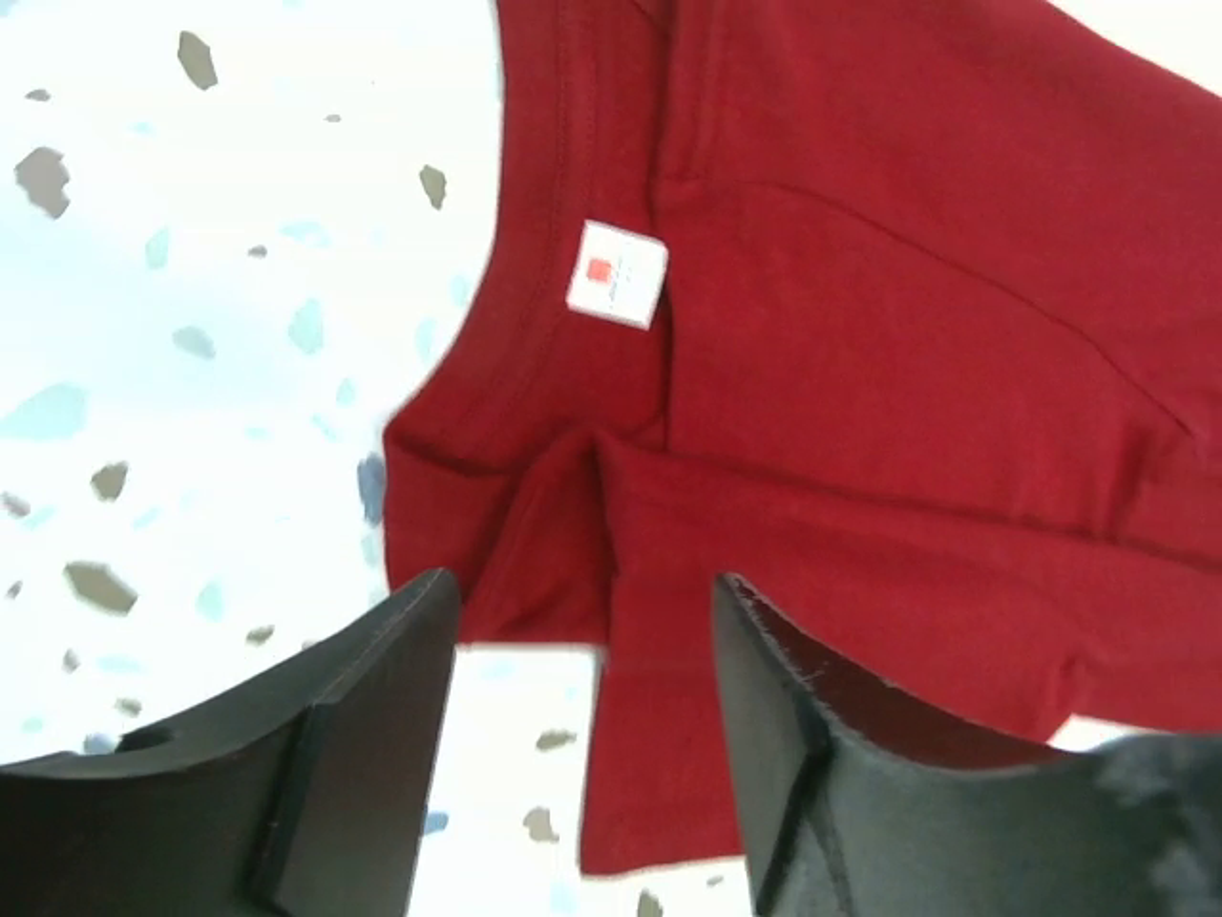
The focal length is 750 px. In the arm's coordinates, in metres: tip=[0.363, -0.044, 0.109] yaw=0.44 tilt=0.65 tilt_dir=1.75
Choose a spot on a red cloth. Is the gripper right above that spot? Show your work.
Red cloth: pixel (919, 392)
Where the gripper would land: (537, 480)
Error right in the image ≈ 0.131 m
Error up in the image ≈ 0.025 m
Image right, in the arm's axes = (cos(yaw), sin(yaw)) = (cos(0.44), sin(0.44)) = (0.905, 0.426)
Image up, in the arm's axes = (-sin(yaw), cos(yaw)) = (-0.426, 0.905)
Move = error right * image right + error up * image up = 0.131 * (0.905, 0.426) + 0.025 * (-0.426, 0.905) = (0.108, 0.078) m
Goal = tip + move = (0.363, -0.044) + (0.108, 0.078) = (0.471, 0.034) m
Distance to move = sqrt(0.108^2 + 0.078^2) = 0.133 m
Lined up (within 0.02 m)? 0.133 >= 0.02, so no
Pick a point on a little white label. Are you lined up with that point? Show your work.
Little white label: pixel (621, 266)
Where the gripper would land: (537, 480)
Error right in the image ≈ 0.025 m
Error up in the image ≈ 0.065 m
Image right, in the arm's axes = (cos(yaw), sin(yaw)) = (cos(0.44), sin(0.44)) = (0.905, 0.426)
Image up, in the arm's axes = (-sin(yaw), cos(yaw)) = (-0.426, 0.905)
Move = error right * image right + error up * image up = 0.025 * (0.905, 0.426) + 0.065 * (-0.426, 0.905) = (-0.005, 0.069) m
Goal = tip + move = (0.363, -0.044) + (-0.005, 0.069) = (0.358, 0.025) m
Distance to move = sqrt((-0.005)^2 + 0.069^2) = 0.069 m
Lined up (within 0.02 m)? 0.069 >= 0.02, so no
